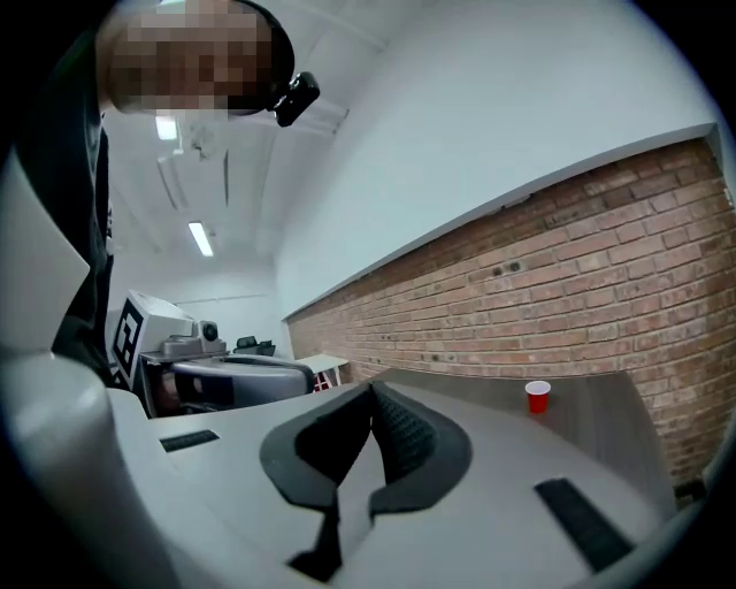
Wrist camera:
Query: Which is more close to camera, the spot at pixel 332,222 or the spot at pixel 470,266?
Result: spot at pixel 470,266
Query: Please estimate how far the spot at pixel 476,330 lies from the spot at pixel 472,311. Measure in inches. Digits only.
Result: 3.6
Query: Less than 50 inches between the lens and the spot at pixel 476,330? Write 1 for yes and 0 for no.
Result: 1
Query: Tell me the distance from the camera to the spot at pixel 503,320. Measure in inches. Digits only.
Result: 24.0
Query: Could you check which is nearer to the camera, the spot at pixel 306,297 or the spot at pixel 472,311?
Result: spot at pixel 472,311
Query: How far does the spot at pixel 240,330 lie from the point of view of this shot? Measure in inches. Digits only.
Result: 131.7
